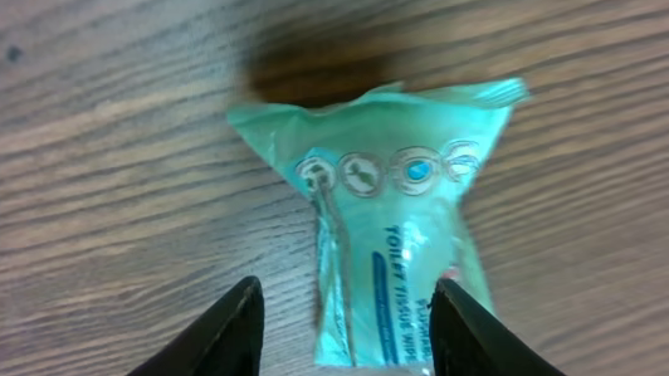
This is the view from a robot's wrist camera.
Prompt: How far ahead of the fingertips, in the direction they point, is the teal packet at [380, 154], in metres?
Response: 0.032 m

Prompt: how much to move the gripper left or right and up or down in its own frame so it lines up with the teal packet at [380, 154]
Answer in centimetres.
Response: Right 1.0 cm, up 2.3 cm

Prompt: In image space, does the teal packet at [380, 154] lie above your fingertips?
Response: Yes

